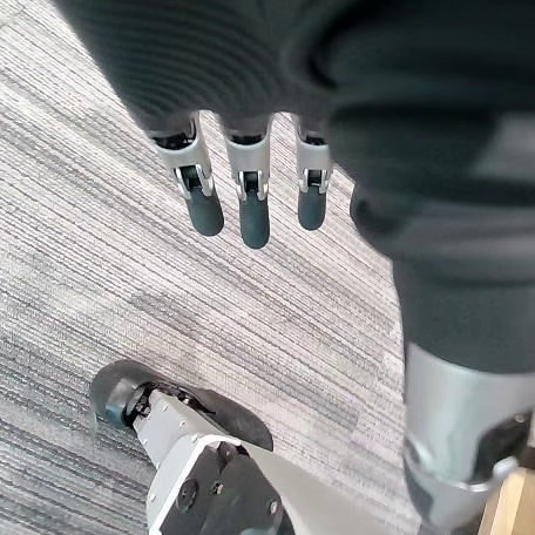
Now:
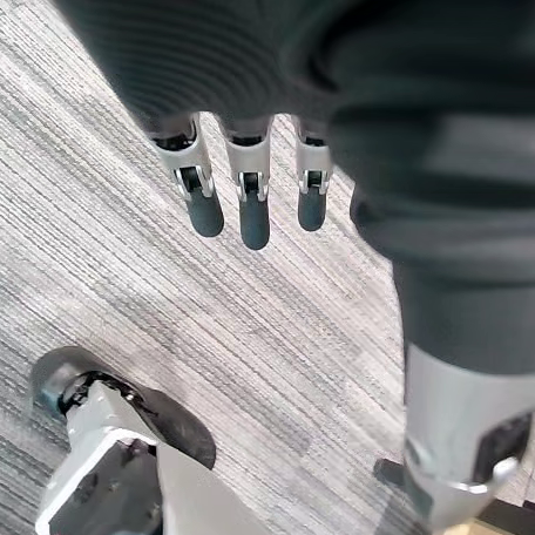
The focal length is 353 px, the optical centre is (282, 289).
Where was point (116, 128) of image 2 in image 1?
[122, 138]
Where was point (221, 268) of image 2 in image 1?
[246, 262]
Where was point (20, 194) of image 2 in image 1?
[44, 220]
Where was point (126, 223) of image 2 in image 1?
[149, 233]
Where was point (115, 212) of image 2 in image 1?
[137, 224]
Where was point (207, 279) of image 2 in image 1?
[235, 276]
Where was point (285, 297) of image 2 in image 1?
[313, 281]
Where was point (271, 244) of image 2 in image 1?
[292, 231]
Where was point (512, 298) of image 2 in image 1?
on the gripper
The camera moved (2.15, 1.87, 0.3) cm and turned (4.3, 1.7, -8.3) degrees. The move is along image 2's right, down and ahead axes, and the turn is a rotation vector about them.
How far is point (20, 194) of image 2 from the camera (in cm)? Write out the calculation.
In image 1: (44, 220)
Lens distortion: small
Without the rotation = (44, 220) rotated by (-4.3, -1.7, 8.3) degrees = (43, 212)
Parallax in x = 43 − 20 = 23 px
Pixels from centre = 43 − 282 = -239 px
Depth = (focal length × move right − pixels from centre × move ahead) ÷ parallax = (353 × 2.15 − (-239) × 0.3) ÷ 23 = (758.95 − (-71.7)) ÷ 23 = 830.65 ÷ 23 = 36.1 cm
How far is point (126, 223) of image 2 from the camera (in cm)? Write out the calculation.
In image 1: (149, 233)
Lens distortion: small
Without the rotation = (149, 233) rotated by (-4.3, -1.7, 8.3) degrees = (146, 240)
Parallax in x = 146 − 126 = 20 px
Pixels from centre = 146 − 282 = -136 px
Depth = (focal length × move right − pixels from centre × move ahead) ÷ parallax = (353 × 2.15 − (-136) × 0.3) ÷ 20 = (758.95 − (-40.8)) ÷ 20 = 799.75 ÷ 20 = 40.0 cm
